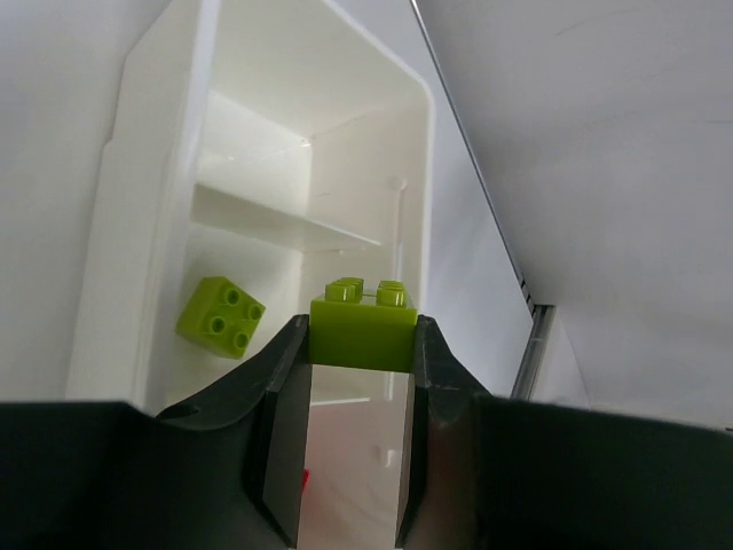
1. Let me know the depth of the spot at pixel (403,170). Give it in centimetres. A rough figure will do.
approximately 26cm
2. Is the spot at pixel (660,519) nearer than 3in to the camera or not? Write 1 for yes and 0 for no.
1
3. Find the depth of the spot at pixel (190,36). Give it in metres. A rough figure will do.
approximately 0.15m
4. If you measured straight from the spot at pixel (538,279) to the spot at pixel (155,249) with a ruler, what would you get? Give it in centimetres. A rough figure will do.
approximately 61cm
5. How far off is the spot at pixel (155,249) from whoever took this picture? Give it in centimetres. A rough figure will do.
approximately 14cm
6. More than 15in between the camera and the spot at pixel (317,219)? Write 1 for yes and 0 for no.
0
